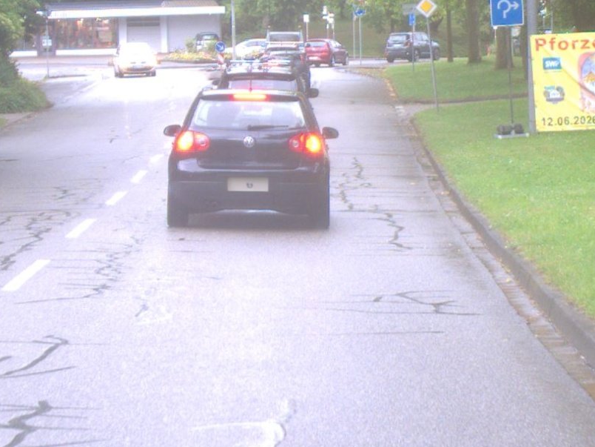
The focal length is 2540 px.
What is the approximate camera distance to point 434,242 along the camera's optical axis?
24292 mm

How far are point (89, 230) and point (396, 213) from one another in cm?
484

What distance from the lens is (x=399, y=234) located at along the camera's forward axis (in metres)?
25.4

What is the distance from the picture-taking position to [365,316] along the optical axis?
16967 mm

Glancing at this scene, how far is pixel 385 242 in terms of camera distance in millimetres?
24192

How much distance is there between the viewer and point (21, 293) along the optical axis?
1840cm

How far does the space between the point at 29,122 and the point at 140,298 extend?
44.6m

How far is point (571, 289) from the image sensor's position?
17.6 metres

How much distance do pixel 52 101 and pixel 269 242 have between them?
53128 millimetres

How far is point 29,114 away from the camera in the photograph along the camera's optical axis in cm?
6586

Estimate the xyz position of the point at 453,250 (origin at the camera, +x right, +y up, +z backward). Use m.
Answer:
(1.42, -0.24, -23.21)

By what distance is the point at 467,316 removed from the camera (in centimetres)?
1707

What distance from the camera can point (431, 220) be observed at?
27.6m

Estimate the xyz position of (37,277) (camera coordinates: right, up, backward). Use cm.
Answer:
(-204, -42, -1987)

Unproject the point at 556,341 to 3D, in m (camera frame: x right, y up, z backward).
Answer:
(1.58, -0.71, -15.51)
